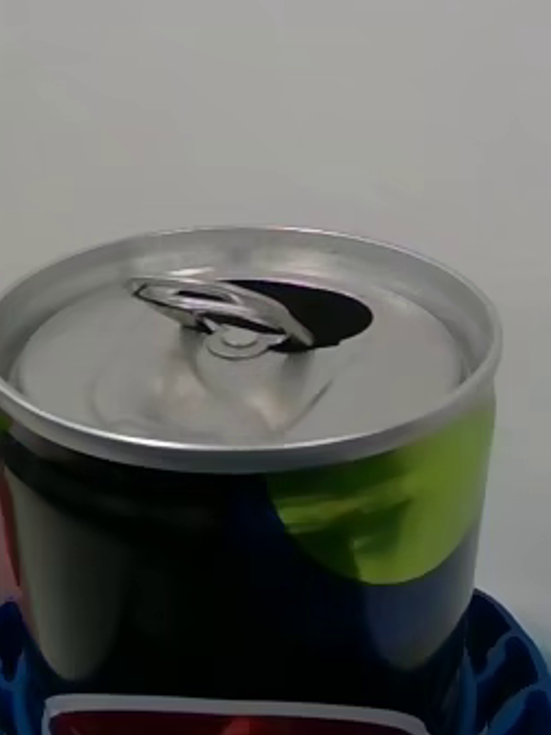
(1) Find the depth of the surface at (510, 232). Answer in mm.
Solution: around 228 mm
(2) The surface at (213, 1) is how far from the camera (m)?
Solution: around 0.232 m
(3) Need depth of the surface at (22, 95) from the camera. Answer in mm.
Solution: around 266 mm
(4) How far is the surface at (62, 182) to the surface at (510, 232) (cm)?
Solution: around 14.1 cm
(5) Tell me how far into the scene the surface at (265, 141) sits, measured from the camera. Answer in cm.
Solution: around 24.2 cm
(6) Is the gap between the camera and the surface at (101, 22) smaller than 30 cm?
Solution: yep
